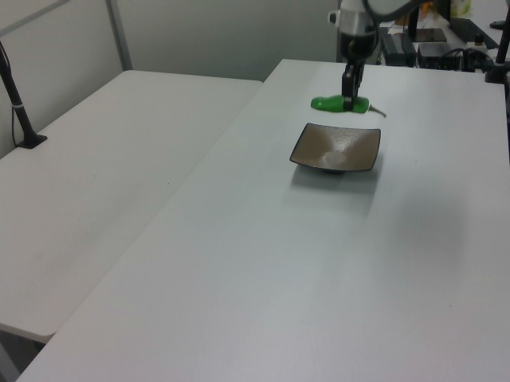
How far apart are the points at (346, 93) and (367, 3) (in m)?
0.237
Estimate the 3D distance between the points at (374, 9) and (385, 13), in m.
0.023
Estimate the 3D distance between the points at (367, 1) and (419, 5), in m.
0.096
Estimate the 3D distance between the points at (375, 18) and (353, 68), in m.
0.164
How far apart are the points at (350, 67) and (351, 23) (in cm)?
9.9
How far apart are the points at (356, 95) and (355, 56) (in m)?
0.130
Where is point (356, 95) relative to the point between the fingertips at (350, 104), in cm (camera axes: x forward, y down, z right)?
0.4, -2.2, 1.6
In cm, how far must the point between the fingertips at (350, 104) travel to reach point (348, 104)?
3.4
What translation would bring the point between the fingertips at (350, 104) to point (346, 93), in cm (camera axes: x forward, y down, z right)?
-6.5, -1.4, -2.2
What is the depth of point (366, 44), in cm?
107.8
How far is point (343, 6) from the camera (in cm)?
105.3
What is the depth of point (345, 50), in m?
1.097
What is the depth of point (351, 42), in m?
1.080
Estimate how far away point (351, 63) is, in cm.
110.2
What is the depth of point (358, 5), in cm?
102.8
